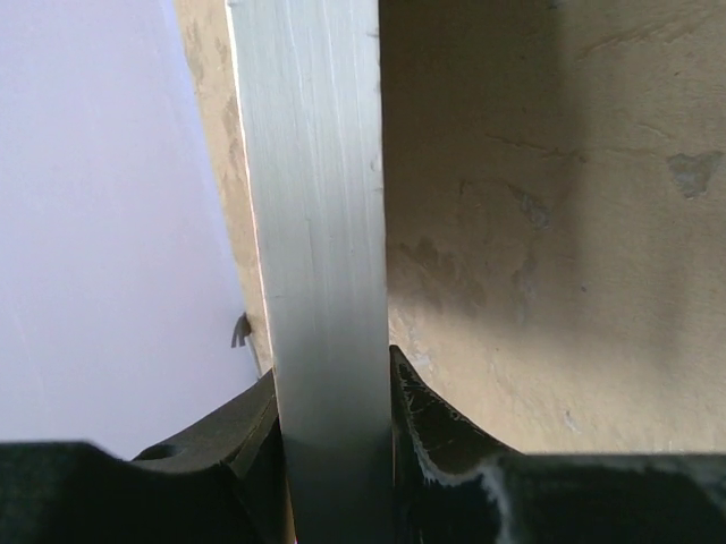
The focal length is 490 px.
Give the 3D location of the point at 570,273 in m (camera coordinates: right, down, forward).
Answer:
(0.093, 0.001, 0.217)

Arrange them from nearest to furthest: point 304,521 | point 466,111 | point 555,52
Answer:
point 304,521 < point 555,52 < point 466,111

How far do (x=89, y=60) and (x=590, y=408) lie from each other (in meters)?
0.585

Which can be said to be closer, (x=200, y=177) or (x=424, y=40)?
(x=424, y=40)

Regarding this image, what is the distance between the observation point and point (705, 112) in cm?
15.8

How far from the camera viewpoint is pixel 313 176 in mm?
74

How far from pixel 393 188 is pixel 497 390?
0.447 feet

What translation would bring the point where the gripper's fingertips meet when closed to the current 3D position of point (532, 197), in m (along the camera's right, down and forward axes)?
(0.083, -0.061, 0.074)

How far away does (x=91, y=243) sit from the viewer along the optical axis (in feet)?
1.801

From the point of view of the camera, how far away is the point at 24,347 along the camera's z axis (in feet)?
1.717

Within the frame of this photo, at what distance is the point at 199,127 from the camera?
0.600 meters

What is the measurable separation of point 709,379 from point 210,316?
0.556 metres

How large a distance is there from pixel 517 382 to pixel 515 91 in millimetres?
149

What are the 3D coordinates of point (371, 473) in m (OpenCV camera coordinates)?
(0.002, 0.038, 0.091)

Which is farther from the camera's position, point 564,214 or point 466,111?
point 466,111

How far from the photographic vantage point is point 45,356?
53.4 centimetres

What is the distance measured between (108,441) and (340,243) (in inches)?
24.18

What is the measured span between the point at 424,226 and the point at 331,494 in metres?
0.215

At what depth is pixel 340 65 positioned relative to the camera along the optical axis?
2.72 inches

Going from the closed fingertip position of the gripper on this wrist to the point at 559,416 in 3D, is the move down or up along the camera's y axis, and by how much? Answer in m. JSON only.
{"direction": "down", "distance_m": 0.047}

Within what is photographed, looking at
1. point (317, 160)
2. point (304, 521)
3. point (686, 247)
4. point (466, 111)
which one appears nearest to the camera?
point (317, 160)

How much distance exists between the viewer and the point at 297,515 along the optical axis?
0.303ft

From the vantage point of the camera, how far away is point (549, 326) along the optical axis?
0.234 m

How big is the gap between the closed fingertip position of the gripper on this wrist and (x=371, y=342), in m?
0.066

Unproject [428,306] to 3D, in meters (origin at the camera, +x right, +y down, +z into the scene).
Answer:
(0.042, 0.022, 0.310)

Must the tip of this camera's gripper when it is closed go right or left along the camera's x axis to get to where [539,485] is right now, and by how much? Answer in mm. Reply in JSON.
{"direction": "right", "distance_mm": 16}

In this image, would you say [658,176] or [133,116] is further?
[133,116]
